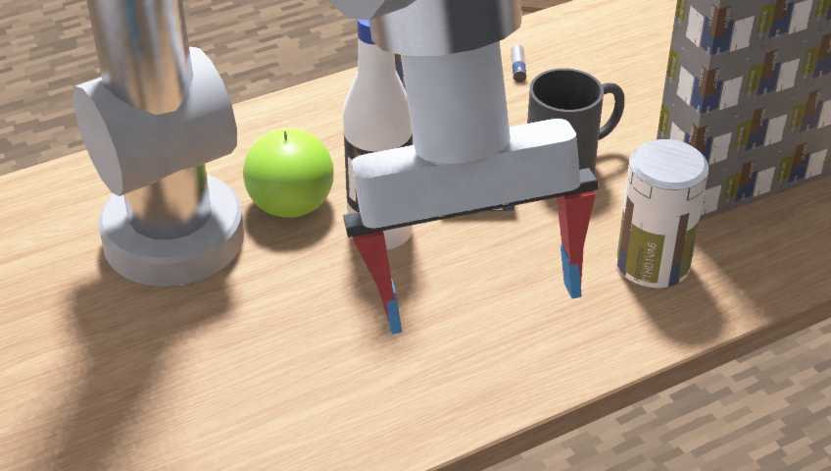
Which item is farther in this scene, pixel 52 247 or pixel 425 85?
pixel 52 247

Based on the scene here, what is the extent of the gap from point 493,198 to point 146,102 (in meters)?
0.49

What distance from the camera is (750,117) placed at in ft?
3.98

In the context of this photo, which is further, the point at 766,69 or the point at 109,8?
the point at 766,69

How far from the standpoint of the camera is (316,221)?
1276 millimetres

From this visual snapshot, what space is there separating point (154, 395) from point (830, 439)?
1495mm

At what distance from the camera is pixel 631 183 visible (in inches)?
45.36

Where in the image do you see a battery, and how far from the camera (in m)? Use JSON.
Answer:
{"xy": [518, 63], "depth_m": 1.441}

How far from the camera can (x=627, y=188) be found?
1.16 metres

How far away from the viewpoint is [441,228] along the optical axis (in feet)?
4.16

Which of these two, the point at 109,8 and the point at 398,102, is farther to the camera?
the point at 398,102

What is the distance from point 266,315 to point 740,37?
467 millimetres

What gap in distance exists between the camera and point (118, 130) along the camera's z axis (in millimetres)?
1101

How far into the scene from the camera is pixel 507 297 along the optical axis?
1.20m

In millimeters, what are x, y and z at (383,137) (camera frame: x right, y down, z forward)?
(-27, -83, 1159)

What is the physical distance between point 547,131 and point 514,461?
1.60m

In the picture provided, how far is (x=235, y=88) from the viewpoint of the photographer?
3023mm

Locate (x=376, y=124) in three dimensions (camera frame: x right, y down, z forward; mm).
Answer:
(-33, -94, 1151)
